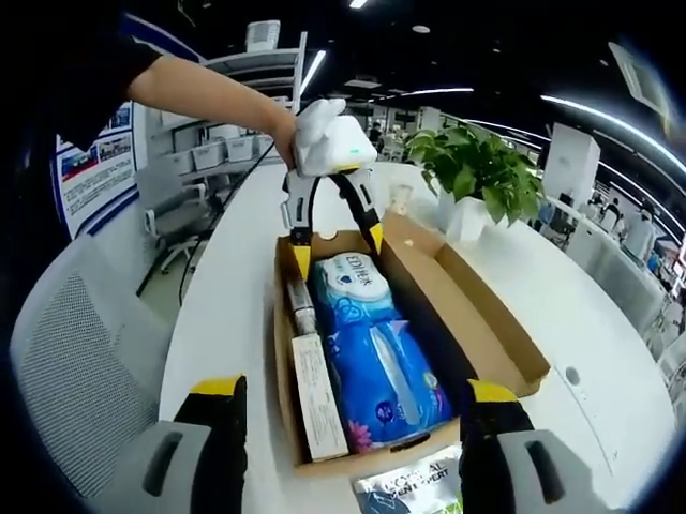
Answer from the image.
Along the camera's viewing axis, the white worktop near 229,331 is 27.6 centimetres out.
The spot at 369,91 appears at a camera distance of 464.7 centimetres.
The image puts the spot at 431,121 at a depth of 498.6 centimetres.
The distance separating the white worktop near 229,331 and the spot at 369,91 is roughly 673.3 centimetres.
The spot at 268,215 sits 59.2 centimetres from the camera.
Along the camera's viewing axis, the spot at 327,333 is 25.5 centimetres out.
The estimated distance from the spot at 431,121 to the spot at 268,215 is 649.7 centimetres.
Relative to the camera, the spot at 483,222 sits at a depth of 52.4 centimetres.
